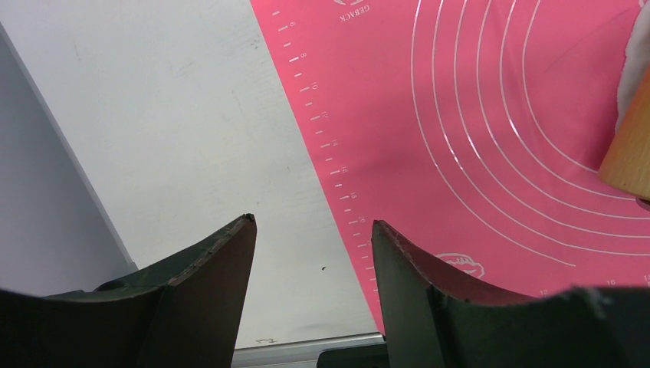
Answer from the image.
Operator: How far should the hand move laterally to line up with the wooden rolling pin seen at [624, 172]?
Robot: right 150mm
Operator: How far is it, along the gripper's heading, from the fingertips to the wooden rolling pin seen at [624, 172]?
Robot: 26mm
